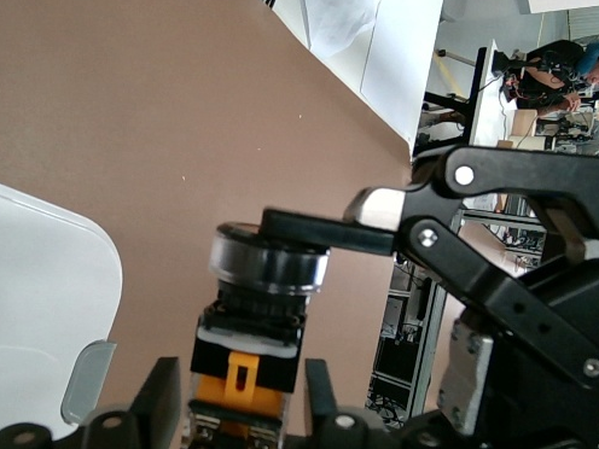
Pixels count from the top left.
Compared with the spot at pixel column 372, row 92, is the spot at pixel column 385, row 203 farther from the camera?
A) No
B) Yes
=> A
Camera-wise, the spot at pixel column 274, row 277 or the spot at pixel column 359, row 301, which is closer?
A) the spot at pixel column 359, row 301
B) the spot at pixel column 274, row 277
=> B
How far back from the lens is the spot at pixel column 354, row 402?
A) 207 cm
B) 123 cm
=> B
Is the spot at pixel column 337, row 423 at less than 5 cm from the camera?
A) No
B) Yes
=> A
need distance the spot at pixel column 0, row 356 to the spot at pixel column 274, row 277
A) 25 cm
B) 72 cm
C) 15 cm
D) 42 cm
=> A
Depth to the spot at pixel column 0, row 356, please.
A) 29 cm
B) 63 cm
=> A
